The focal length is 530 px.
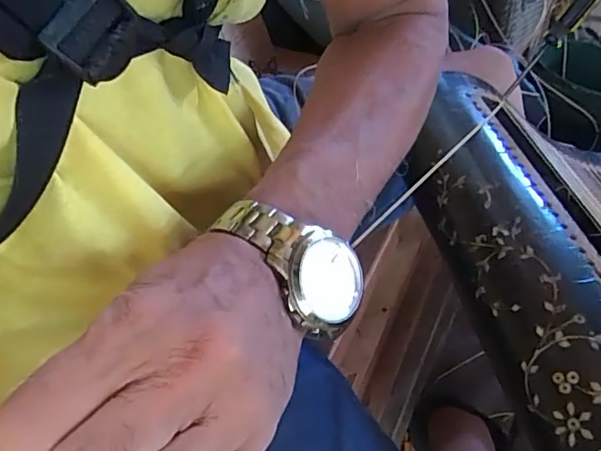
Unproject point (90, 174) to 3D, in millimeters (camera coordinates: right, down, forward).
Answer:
(-84, -21, 224)

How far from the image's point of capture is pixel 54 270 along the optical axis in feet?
0.80

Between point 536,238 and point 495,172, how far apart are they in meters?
0.08

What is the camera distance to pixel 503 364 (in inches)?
14.55

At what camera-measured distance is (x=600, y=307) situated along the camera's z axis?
345 mm

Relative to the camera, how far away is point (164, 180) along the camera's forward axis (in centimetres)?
27.2

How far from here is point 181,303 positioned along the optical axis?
18.1cm

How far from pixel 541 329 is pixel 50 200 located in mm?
299

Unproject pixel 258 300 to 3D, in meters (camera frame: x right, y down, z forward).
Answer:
(-0.016, 0.029, 0.210)

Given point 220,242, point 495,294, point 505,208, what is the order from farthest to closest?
point 505,208 → point 495,294 → point 220,242

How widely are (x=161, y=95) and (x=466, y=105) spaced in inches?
14.40

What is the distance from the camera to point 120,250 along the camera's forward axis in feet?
0.79

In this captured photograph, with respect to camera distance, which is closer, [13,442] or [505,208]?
[13,442]

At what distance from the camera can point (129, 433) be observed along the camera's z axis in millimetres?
157

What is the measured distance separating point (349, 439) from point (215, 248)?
21.3 centimetres

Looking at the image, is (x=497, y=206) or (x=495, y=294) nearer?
(x=495, y=294)

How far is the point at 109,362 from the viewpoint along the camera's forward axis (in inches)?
6.49

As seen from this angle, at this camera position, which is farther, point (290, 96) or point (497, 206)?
point (290, 96)

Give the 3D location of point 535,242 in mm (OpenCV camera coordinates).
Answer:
(179, 13, 387)

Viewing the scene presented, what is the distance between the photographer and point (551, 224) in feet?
1.33

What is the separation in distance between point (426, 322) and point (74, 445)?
65.7cm

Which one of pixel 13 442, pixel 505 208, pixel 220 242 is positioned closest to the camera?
pixel 13 442

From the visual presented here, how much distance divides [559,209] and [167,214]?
1.031ft
